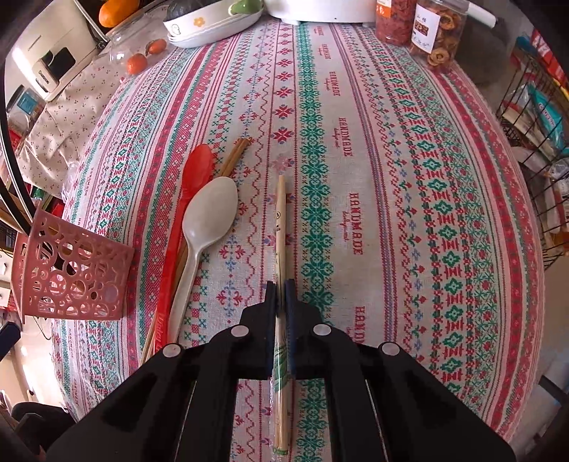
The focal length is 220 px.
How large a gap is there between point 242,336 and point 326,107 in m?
0.17

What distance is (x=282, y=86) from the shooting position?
174 mm

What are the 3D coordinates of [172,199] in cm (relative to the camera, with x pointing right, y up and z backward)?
(-8.7, 2.9, -16.0)

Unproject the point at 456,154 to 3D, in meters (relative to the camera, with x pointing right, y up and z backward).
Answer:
(0.142, 0.065, -0.125)

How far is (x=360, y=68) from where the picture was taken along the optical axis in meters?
0.17

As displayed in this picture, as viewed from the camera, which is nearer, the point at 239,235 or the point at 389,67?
the point at 239,235

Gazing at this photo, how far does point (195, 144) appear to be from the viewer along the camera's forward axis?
0.17m

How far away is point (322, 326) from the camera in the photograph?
0.262 ft

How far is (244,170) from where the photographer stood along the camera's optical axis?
0.508 feet

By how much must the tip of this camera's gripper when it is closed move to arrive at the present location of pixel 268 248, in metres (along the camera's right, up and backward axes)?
(-0.008, 0.028, -0.006)

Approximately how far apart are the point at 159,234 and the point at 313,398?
16.0 cm

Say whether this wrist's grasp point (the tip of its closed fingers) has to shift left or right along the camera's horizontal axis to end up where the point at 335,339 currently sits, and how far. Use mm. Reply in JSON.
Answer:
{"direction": "right", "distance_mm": 19}

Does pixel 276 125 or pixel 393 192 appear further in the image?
pixel 276 125

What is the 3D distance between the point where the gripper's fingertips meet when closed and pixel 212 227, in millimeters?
61

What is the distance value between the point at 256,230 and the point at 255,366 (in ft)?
0.29

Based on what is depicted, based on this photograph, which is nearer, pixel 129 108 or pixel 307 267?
pixel 307 267

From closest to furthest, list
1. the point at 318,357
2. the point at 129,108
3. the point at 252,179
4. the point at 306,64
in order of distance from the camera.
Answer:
the point at 318,357 → the point at 252,179 → the point at 306,64 → the point at 129,108

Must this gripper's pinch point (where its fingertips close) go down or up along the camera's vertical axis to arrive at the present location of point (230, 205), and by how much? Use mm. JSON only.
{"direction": "up", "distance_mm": 56}

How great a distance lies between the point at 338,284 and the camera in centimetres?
12.1

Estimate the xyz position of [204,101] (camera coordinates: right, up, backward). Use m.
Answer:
(-0.080, 0.140, -0.189)

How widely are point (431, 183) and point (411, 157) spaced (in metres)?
0.02

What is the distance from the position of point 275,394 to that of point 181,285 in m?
0.09

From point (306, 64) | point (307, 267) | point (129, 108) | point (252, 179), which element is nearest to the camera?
point (307, 267)

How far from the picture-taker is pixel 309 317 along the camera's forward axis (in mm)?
86

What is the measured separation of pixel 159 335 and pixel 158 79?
1.115ft

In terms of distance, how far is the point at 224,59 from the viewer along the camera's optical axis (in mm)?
209

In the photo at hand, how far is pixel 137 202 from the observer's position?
0.17m
